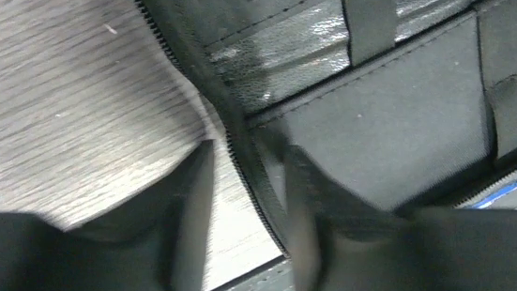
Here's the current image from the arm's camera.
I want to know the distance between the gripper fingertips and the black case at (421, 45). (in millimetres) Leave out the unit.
75

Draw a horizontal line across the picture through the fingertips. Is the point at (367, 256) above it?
no

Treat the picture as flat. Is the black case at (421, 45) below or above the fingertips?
above

